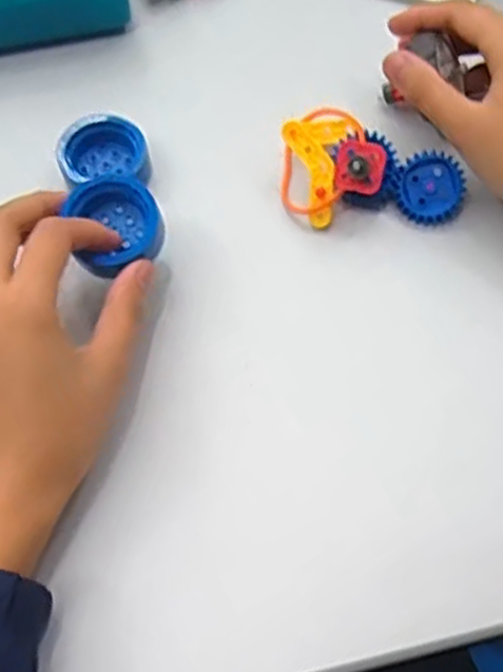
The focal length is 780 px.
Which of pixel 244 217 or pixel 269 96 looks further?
pixel 269 96

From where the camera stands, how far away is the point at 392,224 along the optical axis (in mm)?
431

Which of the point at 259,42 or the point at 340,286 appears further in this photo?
the point at 259,42

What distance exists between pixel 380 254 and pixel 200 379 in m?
0.12

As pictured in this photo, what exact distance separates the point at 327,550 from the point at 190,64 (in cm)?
30.5

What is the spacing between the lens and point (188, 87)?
48.3 cm

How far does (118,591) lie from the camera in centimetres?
36.0

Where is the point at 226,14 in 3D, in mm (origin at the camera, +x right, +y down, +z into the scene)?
(-16, -205, 505)

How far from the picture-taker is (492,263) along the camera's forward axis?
1.384ft

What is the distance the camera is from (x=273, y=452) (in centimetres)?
39.5

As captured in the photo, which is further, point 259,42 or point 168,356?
point 259,42

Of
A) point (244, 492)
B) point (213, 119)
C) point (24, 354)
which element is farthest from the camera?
point (213, 119)

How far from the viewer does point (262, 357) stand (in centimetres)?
40.8

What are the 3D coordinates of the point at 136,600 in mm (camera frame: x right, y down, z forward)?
(-54, 124, 360)

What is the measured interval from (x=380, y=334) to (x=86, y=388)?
0.16 m

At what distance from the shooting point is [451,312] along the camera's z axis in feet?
1.37

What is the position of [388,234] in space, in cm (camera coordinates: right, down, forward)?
(7.6, -5.6, 43.0)

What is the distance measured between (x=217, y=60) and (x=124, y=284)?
192 mm

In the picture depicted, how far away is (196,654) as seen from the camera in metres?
0.36

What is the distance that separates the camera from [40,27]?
476mm

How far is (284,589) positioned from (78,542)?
10.1 cm

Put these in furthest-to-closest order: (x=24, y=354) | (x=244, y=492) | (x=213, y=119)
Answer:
(x=213, y=119) → (x=244, y=492) → (x=24, y=354)

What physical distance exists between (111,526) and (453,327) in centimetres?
20.6
